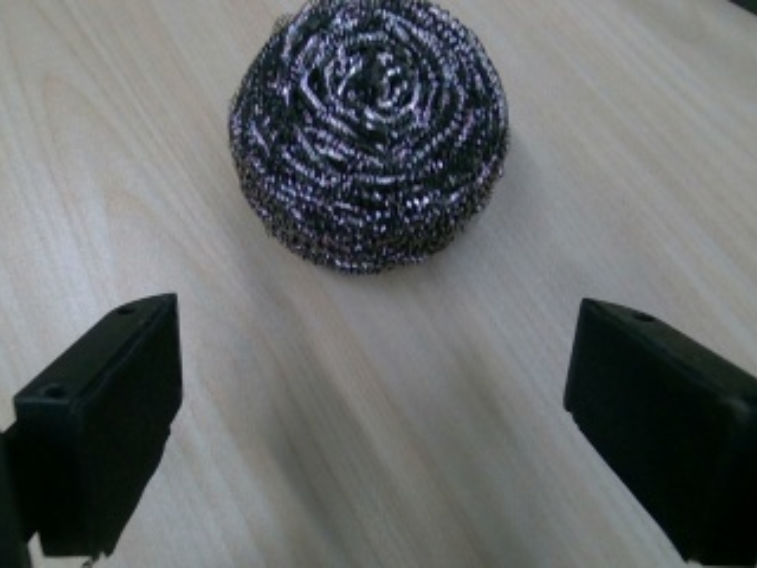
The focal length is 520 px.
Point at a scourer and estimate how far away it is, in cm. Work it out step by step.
Location: (367, 131)
Opposite edges: (230, 137), (507, 137)
Size in pixels = 507 − 230 = 277 px
True size ≈ 5.8 cm
Distance = focal length × true size ÷ size in pixels = 520 × 5.8 ÷ 277 = 10.9 cm
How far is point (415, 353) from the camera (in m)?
0.13
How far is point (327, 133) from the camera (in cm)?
10.3
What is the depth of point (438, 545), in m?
0.12
